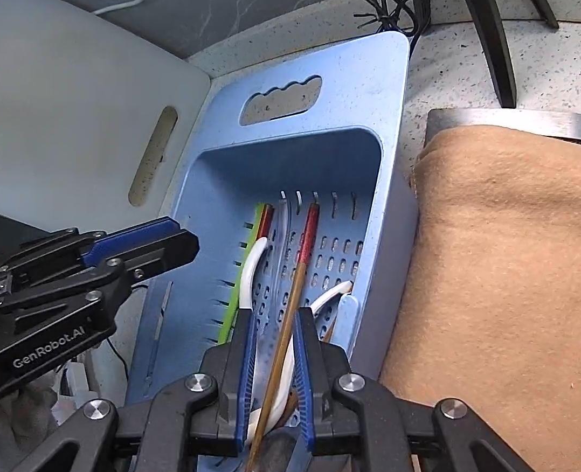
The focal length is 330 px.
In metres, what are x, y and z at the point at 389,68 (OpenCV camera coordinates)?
(0.050, -0.082, 0.145)

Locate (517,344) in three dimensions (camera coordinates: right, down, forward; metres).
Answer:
(0.103, 0.049, 0.120)

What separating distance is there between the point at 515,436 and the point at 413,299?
0.091 meters

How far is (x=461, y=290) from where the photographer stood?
0.143 m

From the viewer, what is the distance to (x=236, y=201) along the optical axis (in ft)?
0.930

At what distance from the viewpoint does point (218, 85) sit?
42.6cm

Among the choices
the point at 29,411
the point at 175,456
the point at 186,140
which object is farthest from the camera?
the point at 186,140

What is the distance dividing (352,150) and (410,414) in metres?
0.134

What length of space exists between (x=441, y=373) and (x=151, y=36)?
0.475 m

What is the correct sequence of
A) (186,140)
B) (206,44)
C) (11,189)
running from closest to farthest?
1. (11,189)
2. (206,44)
3. (186,140)

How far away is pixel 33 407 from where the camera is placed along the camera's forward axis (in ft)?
0.405

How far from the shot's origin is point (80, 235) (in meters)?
0.170

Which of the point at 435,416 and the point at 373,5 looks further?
the point at 373,5

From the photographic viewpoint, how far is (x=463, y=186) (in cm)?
15.2

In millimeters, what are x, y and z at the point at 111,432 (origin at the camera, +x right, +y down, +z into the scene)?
(-41, 47, 60)

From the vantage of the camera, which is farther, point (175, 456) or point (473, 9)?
point (473, 9)

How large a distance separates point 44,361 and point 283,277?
0.184 metres

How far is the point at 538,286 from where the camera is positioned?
0.120 m

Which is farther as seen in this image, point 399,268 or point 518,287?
point 399,268

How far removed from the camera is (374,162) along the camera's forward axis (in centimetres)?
17.6

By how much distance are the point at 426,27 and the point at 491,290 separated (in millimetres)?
231

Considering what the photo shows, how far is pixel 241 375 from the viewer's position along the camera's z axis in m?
0.089

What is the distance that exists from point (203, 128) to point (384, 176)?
0.178 m
